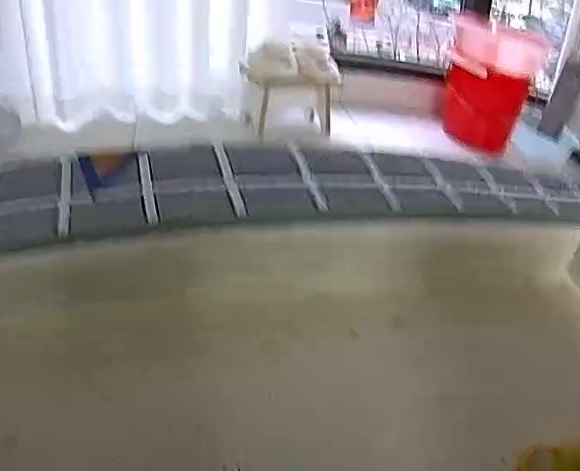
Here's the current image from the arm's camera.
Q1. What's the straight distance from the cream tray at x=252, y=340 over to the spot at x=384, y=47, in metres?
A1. Around 1.94 metres.

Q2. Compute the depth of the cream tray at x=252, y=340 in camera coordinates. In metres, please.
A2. Around 0.18 metres.

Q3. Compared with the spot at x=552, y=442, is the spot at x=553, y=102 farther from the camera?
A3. Yep.

